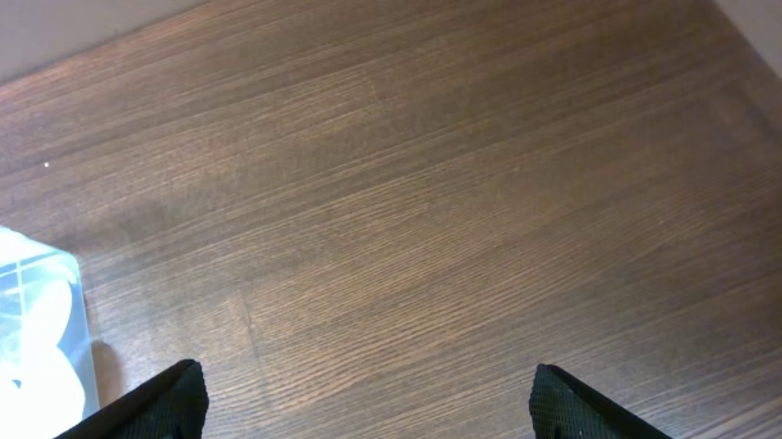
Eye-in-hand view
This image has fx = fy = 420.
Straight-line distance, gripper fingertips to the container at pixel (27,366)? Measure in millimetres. 343 mm.
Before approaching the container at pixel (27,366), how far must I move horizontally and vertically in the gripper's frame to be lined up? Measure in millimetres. 258 mm to the left, 153 mm down.
